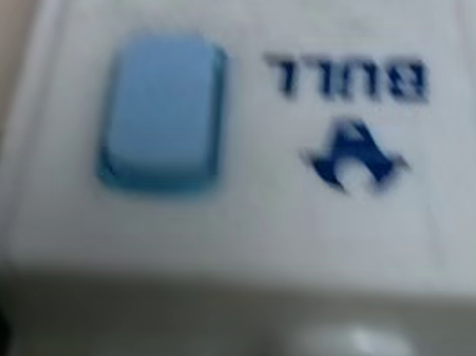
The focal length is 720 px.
the blue switch real width = 1.1 cm.
